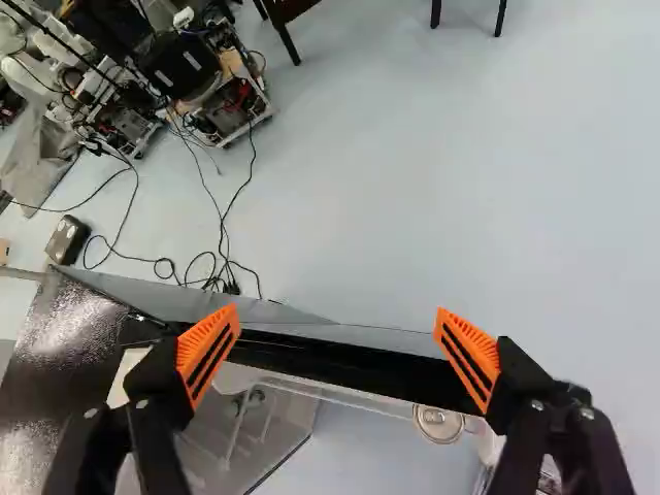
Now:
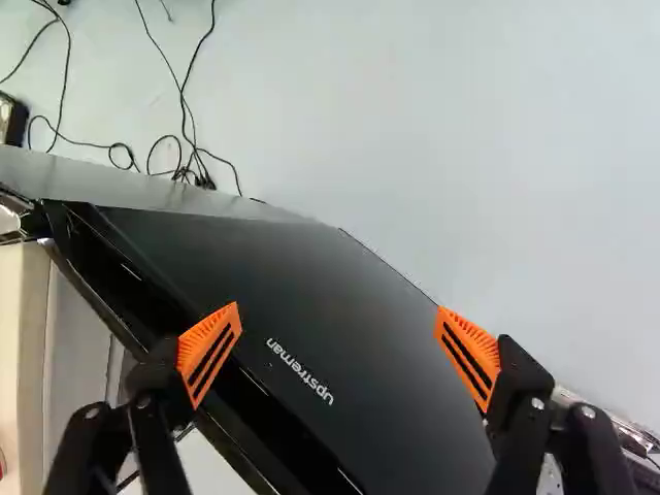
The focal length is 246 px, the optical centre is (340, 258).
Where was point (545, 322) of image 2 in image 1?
hidden
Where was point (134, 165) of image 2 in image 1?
[174, 275]
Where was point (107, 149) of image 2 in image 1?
[153, 262]
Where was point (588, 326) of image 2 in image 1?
hidden
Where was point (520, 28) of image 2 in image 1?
[467, 173]
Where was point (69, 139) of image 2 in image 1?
[121, 254]
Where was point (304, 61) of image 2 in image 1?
[315, 199]
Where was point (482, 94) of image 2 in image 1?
[448, 217]
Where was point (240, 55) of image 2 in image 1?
[269, 196]
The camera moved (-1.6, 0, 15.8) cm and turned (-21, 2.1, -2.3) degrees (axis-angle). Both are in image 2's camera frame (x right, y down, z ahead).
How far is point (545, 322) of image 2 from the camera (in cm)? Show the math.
Same point in image 1: hidden, so can't triangulate
Depth ≈ 77.5 cm
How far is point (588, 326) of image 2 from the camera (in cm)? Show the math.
Same point in image 1: hidden, so can't triangulate
Depth ≈ 74.2 cm
